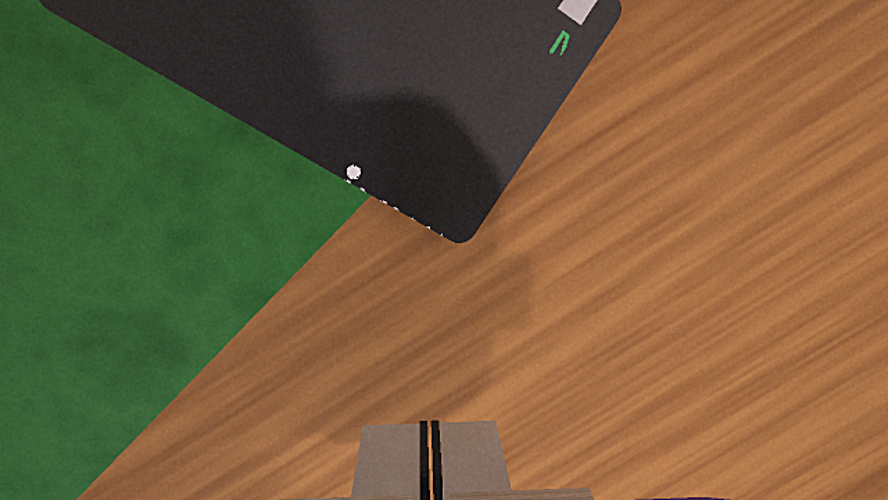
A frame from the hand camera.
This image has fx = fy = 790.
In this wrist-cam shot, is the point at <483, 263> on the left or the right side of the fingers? right
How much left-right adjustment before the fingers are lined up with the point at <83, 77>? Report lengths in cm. 5.9 cm to the left, more or less.
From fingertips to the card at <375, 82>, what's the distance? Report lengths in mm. Close to 72 mm.
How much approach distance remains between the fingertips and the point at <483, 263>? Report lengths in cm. About 2.1 cm.
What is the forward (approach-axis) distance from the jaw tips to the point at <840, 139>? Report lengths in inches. The point at <840, 139> is 1.0 in ahead.
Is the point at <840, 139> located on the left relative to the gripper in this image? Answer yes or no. No.
